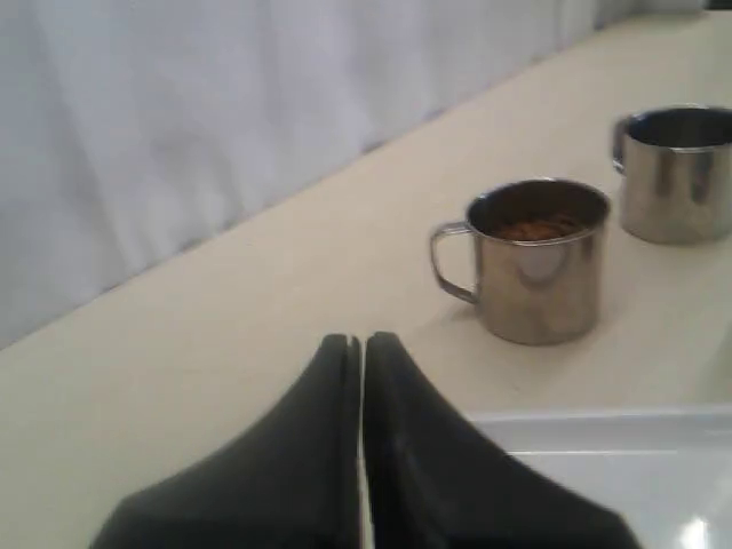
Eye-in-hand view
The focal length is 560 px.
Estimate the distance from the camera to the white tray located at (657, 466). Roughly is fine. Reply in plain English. Its depth is about 11 inches.
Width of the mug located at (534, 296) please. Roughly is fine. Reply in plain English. Just about 4 inches.
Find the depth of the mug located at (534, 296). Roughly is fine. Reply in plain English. 14 inches, roughly.
